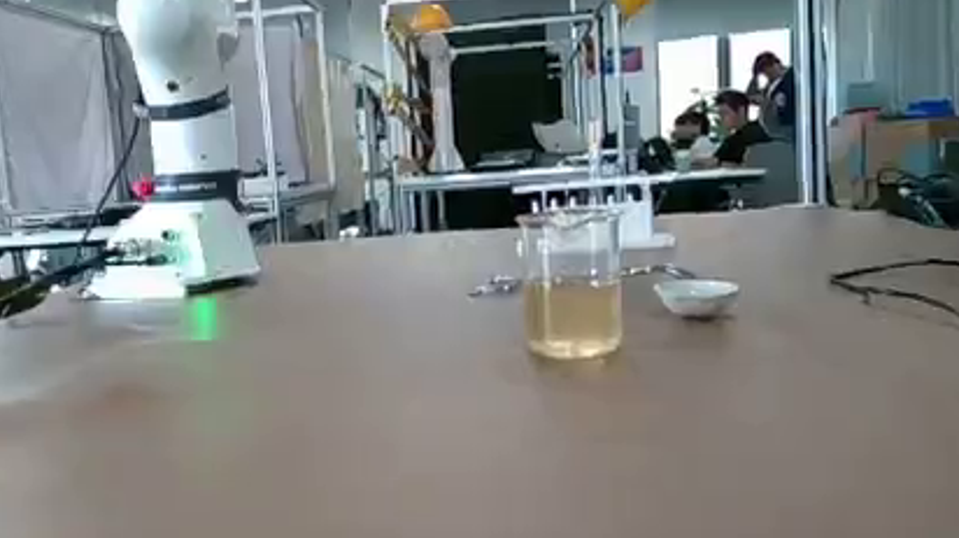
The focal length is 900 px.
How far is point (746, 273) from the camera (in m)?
0.964
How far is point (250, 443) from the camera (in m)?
0.500
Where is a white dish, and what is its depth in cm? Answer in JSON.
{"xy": [701, 299], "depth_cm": 72.7}
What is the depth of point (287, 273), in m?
1.313
